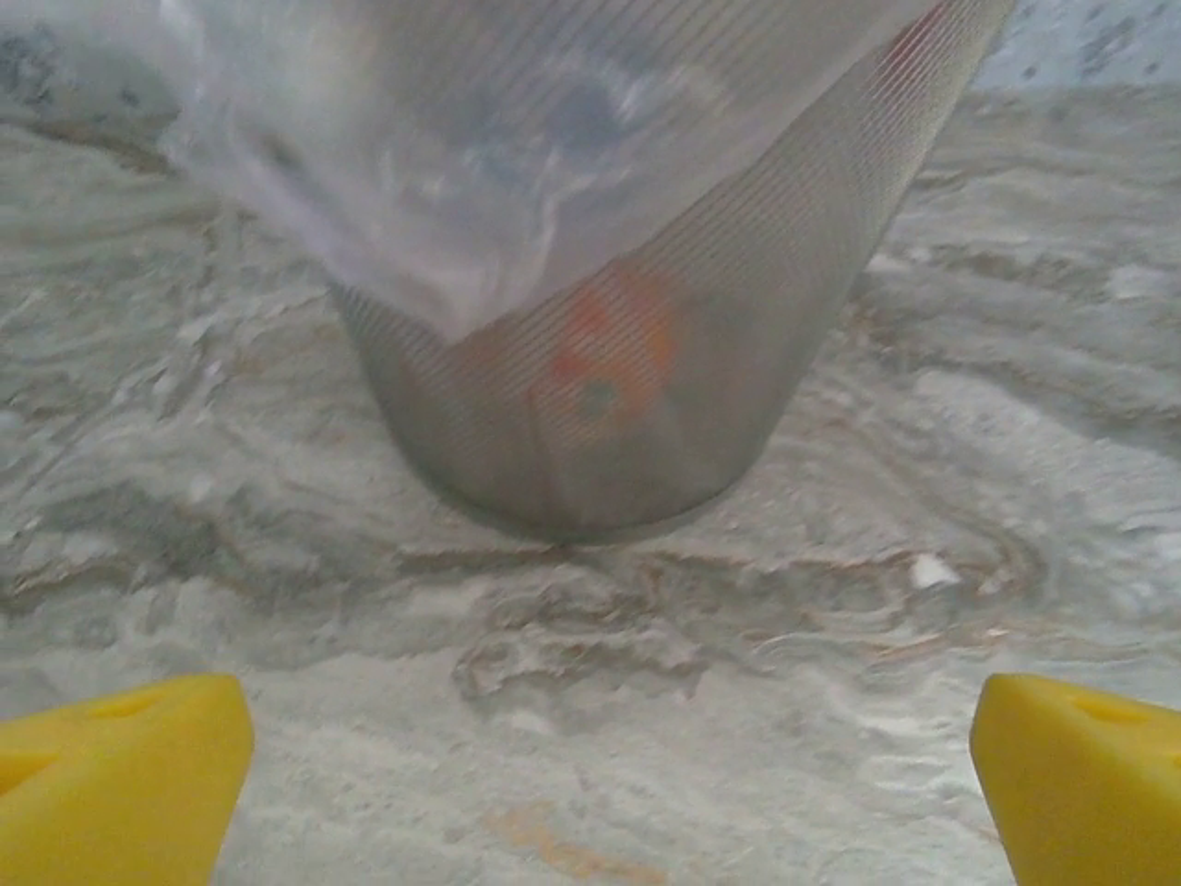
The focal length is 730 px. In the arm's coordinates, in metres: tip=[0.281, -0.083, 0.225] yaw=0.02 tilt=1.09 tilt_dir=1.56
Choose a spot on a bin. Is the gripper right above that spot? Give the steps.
Bin: pixel (739, 370)
Where the gripper would land: below the picture
Error right in the picture ~ 0.051 m
Error up in the picture ~ 0.145 m
Picture right, in the arm's axes = (cos(yaw), sin(yaw)) = (cos(0.02), sin(0.02)) = (1.000, 0.020)
Picture up, in the arm's axes = (-sin(yaw), cos(yaw)) = (-0.020, 1.000)
Move = error right * picture right + error up * picture up = 0.051 * (1.000, 0.020) + 0.145 * (-0.020, 1.000) = (0.048, 0.146) m
New position = tip + move = (0.281, -0.083) + (0.048, 0.146) = (0.329, 0.063) m
Distance to move = sqrt(0.048**2 + 0.146**2) = 0.154 m
Lined up (within 0.02 m)? 0.154 >= 0.02, so no
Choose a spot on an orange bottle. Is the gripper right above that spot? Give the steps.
Orange bottle: pixel (600, 360)
Where the gripper would land: below the picture
Error right in the picture ~ 0.002 m
Error up in the picture ~ 0.126 m
Picture right, in the arm's axes = (cos(yaw), sin(yaw)) = (cos(0.02), sin(0.02)) = (1.000, 0.020)
Picture up, in the arm's axes = (-sin(yaw), cos(yaw)) = (-0.020, 1.000)
Move = error right * picture right + error up * picture up = 0.002 * (1.000, 0.020) + 0.126 * (-0.020, 1.000) = (-0.001, 0.126) m
New position = tip + move = (0.281, -0.083) + (-0.001, 0.126) = (0.280, 0.043) m
Distance to move = sqrt((-0.001)**2 + 0.126**2) = 0.126 m
Lined up (within 0.02 m)? 0.126 >= 0.02, so no
